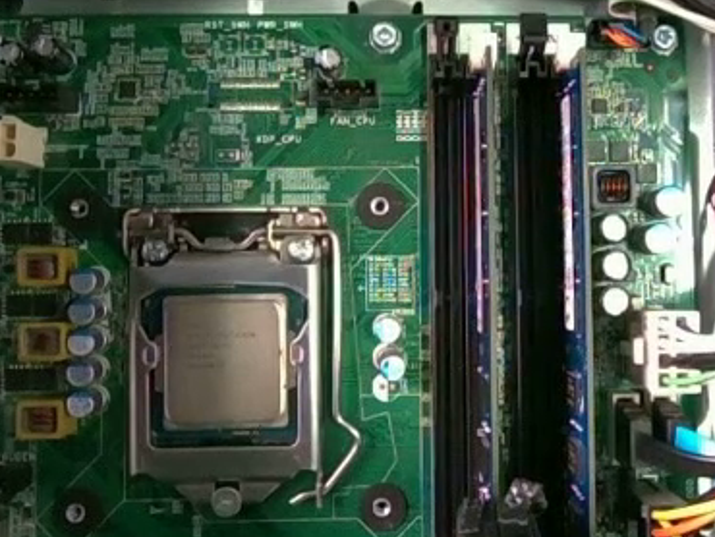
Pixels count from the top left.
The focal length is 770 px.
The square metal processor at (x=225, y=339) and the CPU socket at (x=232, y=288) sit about 12mm from each other.
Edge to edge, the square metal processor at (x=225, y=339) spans 30mm.
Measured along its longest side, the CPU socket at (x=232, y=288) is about 73mm.
